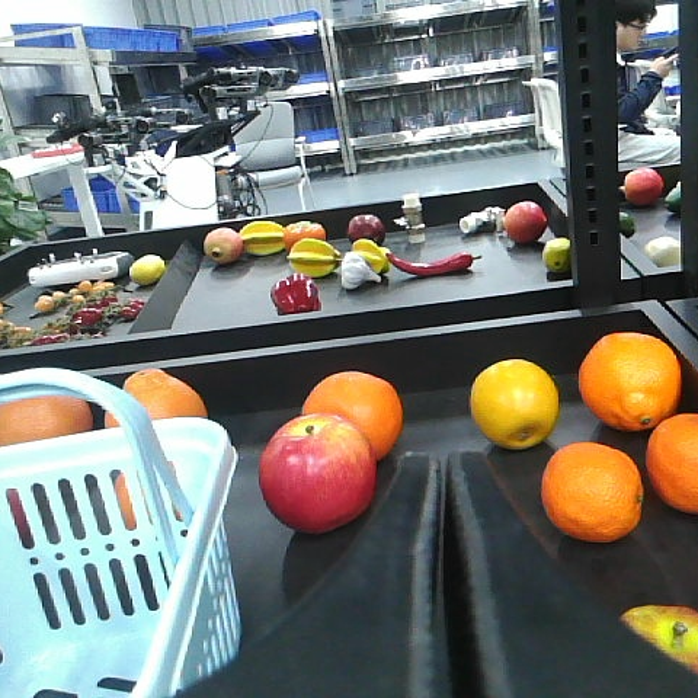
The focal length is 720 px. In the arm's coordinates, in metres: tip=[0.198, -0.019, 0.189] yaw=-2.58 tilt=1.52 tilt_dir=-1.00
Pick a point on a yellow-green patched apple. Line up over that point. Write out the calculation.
Yellow-green patched apple: at (688, 646)
Spot straight below the gripper: below the image
Error right in the image ≈ 0.111 m
Error up in the image ≈ 0.170 m
Image right, in the arm's axes = (cos(yaw), sin(yaw)) = (cos(-2.58), sin(-2.58)) = (-0.846, -0.533)
Image up, in the arm's axes = (-sin(yaw), cos(yaw)) = (0.533, -0.846)
Move = error right · image right + error up · image up = 0.111 · (-0.846, -0.533) + 0.170 · (0.533, -0.846) = (-0.003, -0.203) m
New position = tip + move = (0.198, -0.019) + (-0.003, -0.203) = (0.195, -0.222) m
Length of the move = √((-0.003)² + (-0.203)²) = 0.203 m
Lined up before the move (within 0.02 m)? 0.203 ≥ 0.02, so no
